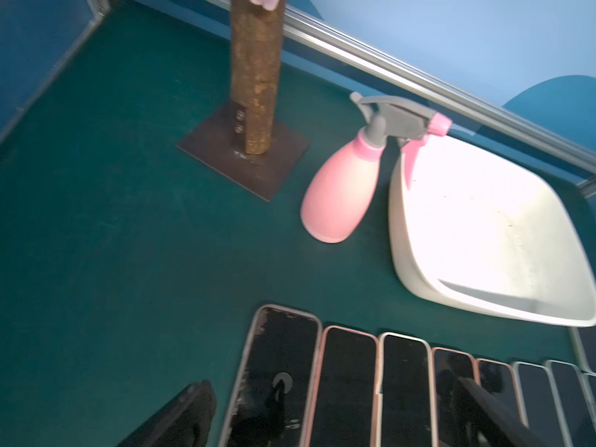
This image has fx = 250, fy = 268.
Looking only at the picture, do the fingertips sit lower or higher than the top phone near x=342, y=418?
Higher

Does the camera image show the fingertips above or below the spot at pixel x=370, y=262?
Below

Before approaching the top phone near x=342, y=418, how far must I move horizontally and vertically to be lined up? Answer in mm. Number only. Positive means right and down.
[+9, +192]

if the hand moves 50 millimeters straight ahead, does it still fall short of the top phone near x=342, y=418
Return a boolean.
True

